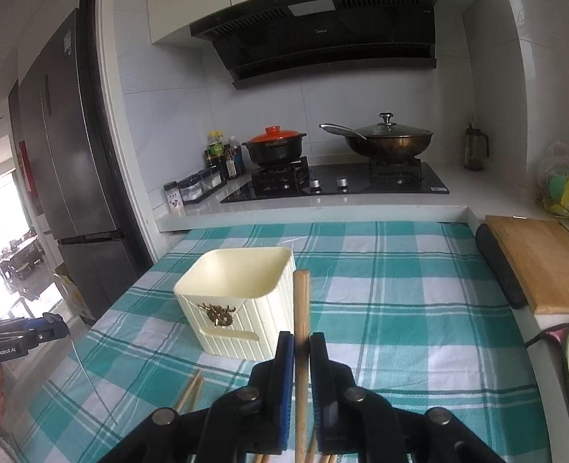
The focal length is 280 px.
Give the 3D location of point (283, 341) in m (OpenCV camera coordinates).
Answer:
(-0.001, 0.046, 0.110)

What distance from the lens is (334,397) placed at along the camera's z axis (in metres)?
0.07

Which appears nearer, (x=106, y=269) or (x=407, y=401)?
(x=407, y=401)

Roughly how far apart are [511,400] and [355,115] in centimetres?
118.8

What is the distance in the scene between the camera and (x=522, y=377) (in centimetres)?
22.7

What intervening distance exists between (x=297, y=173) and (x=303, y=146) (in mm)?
318

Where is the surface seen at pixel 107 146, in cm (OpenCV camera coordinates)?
(-62.8, -31.9, 80.2)

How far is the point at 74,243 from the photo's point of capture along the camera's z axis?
1193 millimetres

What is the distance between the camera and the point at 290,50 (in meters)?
0.96

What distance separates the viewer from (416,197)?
709 mm

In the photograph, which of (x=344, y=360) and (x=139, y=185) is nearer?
(x=344, y=360)

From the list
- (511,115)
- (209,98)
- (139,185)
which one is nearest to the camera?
(511,115)

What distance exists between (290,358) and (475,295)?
45.8 centimetres

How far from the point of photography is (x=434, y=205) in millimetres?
645

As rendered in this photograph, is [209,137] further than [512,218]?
Yes

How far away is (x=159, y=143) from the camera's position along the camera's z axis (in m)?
0.99

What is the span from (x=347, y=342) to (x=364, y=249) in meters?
0.28

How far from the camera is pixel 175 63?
101.7 centimetres

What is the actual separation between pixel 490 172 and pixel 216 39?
122.9 centimetres

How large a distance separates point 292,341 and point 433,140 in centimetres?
124.2

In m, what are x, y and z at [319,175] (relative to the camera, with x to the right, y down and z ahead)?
(0.132, -0.218, 1.053)

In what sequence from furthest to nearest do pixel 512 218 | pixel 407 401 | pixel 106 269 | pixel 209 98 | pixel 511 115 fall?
pixel 209 98, pixel 106 269, pixel 511 115, pixel 512 218, pixel 407 401

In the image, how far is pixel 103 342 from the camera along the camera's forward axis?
46.8 centimetres
